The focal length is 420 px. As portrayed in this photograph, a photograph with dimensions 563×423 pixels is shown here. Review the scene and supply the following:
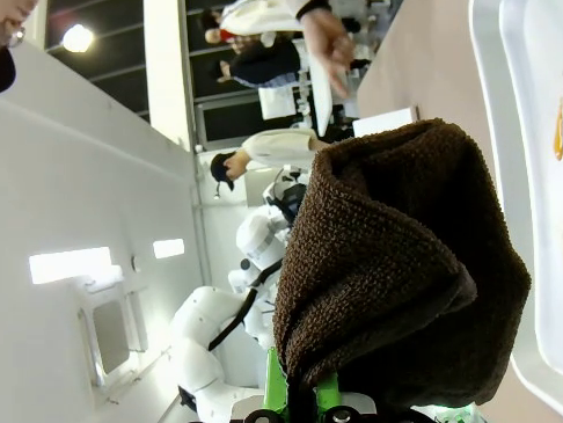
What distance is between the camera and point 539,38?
0.27 metres

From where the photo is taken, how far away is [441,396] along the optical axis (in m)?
0.13

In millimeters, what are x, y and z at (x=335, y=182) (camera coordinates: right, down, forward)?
(14, -8, 110)

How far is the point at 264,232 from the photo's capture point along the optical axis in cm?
110.0

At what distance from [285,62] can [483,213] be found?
4109mm

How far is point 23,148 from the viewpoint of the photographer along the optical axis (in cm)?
225.6

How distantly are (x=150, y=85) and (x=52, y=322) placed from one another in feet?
12.96

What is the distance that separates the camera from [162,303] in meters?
4.14

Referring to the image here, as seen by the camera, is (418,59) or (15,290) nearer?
(418,59)

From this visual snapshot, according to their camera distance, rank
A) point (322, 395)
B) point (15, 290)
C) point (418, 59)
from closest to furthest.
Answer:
point (322, 395) < point (418, 59) < point (15, 290)

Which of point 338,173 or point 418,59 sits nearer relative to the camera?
point 338,173

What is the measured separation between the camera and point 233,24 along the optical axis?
3539 millimetres

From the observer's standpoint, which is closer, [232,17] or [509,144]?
[509,144]

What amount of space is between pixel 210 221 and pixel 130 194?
182.7cm

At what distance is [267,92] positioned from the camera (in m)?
5.30

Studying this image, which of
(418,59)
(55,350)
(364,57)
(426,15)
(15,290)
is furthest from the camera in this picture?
(364,57)

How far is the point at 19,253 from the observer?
2079mm

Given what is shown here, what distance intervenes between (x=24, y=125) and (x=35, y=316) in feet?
3.87

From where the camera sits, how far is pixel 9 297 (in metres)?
1.92

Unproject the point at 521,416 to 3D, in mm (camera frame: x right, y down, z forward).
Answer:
(254, 210, 355)

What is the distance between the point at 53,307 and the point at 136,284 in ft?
4.27

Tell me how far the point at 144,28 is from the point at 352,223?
6.15m

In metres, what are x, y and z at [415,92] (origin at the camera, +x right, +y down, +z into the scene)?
(0.206, -0.188, 0.619)
